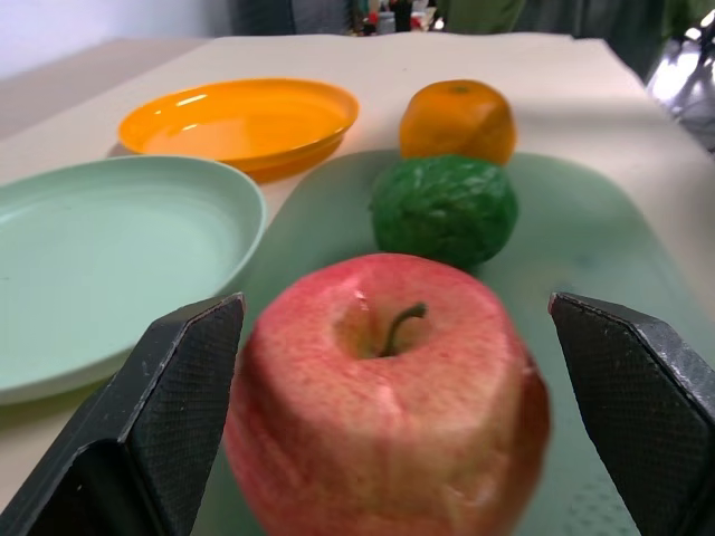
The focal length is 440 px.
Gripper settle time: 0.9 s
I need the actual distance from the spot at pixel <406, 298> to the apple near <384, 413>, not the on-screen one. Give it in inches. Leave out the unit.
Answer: 1.3
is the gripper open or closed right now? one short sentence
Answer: The gripper is open.
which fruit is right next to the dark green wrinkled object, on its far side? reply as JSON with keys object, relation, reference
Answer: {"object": "orange", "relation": "next to", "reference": "dark green wrinkled object"}
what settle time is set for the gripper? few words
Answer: 0.9 s settle time
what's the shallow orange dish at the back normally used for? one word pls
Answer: Serving
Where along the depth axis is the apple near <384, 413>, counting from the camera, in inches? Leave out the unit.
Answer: 3.1
